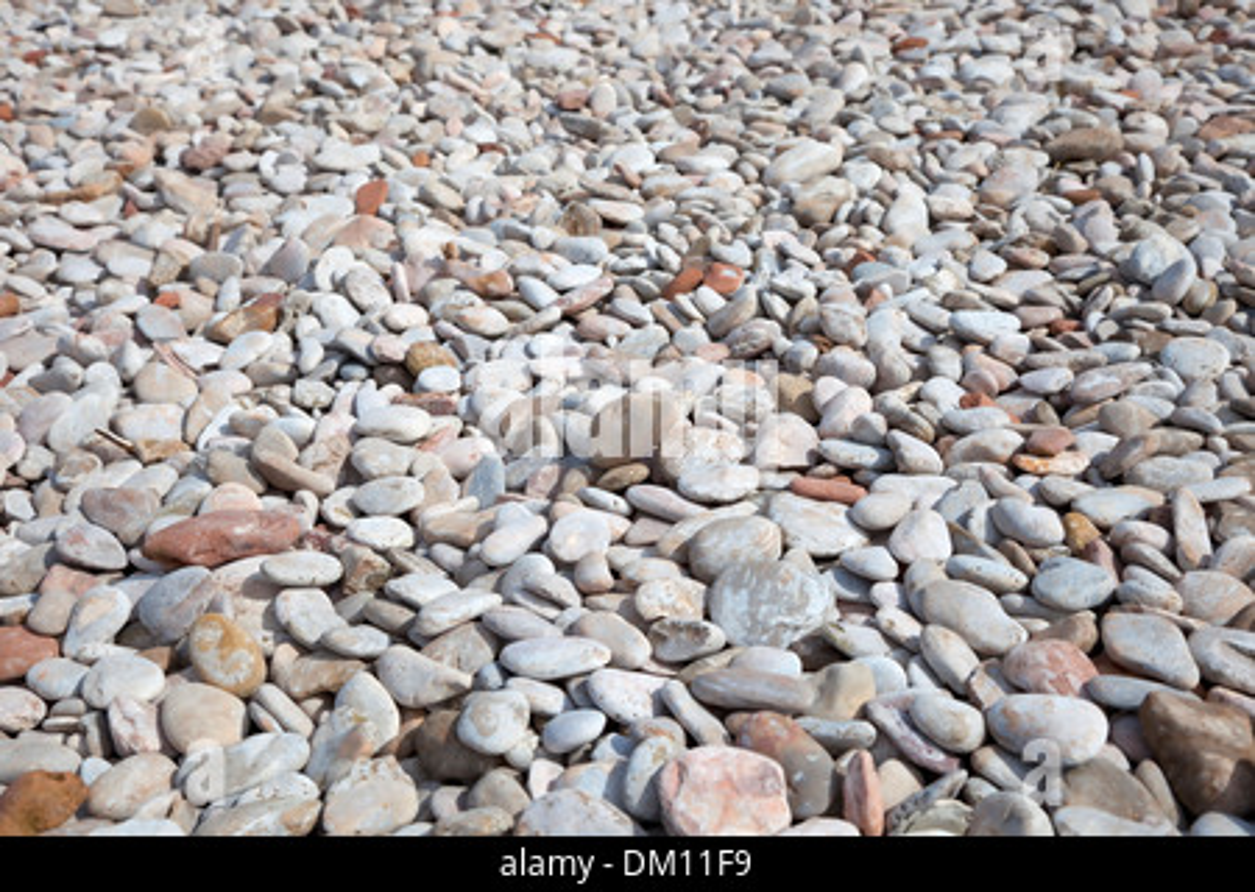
Distance of the smooth stone at pixel (723, 793) relative to the reddish brown pebble at pixel (224, 536)?
10.3 inches

nearer the camera? the smooth stone at pixel (723, 793) or the reddish brown pebble at pixel (224, 536)
the smooth stone

Is the smooth stone at pixel (723, 793) or the reddish brown pebble at pixel (224, 536) the larger object?
the reddish brown pebble

